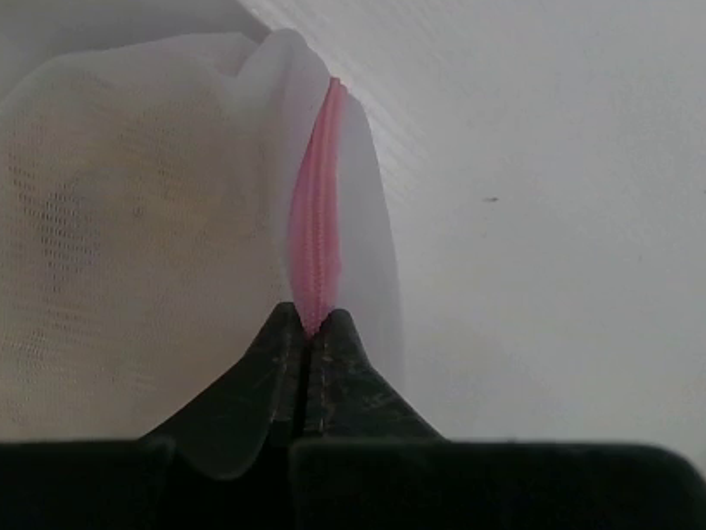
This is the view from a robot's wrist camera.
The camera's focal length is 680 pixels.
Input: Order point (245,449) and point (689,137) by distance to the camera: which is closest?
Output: Point (245,449)
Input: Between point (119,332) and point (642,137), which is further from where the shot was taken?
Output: Point (642,137)
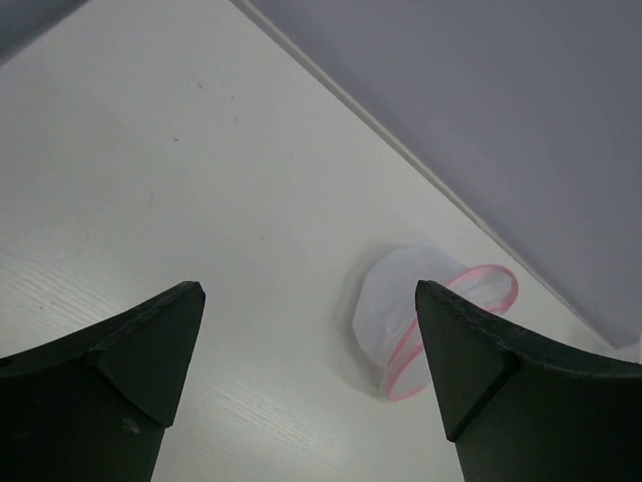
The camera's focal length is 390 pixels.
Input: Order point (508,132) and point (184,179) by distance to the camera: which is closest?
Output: Point (184,179)
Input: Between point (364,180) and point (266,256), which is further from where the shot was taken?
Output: Point (364,180)
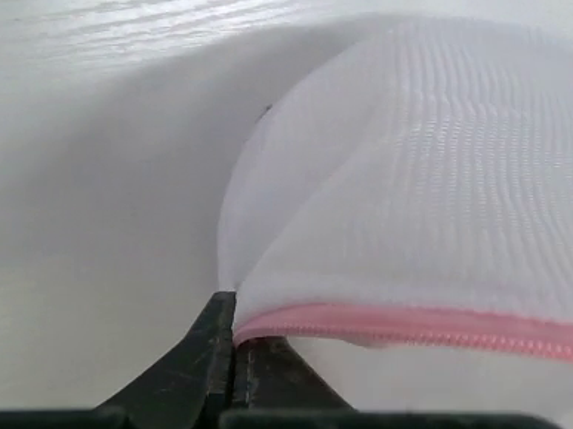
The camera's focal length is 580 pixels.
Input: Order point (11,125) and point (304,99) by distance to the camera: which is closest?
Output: Point (11,125)
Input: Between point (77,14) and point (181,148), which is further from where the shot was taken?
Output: Point (181,148)
